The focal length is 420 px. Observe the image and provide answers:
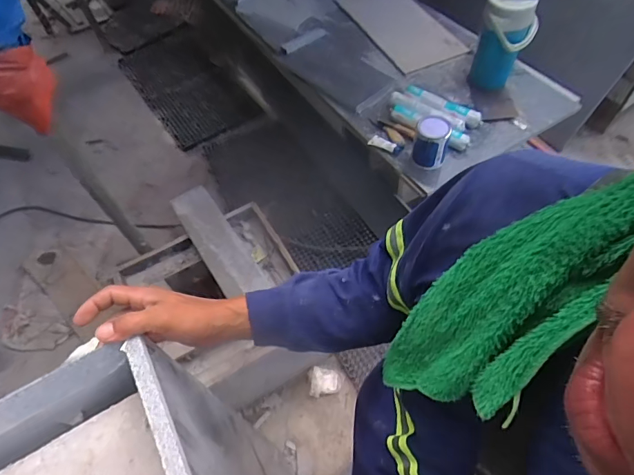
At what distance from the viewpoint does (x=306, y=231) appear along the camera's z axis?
6.149 ft

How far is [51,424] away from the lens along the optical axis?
0.469 meters

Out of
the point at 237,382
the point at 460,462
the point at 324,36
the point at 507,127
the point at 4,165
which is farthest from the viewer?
the point at 4,165

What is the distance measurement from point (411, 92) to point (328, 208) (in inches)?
27.62

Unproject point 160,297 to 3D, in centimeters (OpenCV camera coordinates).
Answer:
(-17.7, 6.8, 47.5)

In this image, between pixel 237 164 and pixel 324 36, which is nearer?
pixel 324 36

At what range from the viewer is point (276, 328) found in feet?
1.641

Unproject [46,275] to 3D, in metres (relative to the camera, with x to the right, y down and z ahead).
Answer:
(-1.152, 0.160, 1.785)

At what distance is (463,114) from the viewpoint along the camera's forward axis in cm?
132.5

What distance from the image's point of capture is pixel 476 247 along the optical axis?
263 millimetres

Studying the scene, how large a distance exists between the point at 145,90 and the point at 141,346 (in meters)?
2.411

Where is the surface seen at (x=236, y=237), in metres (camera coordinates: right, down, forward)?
(-0.285, 0.001, 1.483)

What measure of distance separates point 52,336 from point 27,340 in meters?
0.085

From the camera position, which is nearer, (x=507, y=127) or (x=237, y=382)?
(x=507, y=127)

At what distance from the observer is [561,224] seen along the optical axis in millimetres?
224

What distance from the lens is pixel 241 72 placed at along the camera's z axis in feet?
8.104

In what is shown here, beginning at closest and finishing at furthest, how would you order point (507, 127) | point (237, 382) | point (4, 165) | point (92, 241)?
point (507, 127), point (237, 382), point (92, 241), point (4, 165)

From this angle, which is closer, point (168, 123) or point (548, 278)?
point (548, 278)

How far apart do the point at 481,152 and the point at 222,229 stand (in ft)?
2.942

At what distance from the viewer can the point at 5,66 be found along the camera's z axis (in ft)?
2.582

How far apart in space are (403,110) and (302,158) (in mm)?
816

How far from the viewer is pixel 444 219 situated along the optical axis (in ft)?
1.030

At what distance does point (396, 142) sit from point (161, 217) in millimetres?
1138
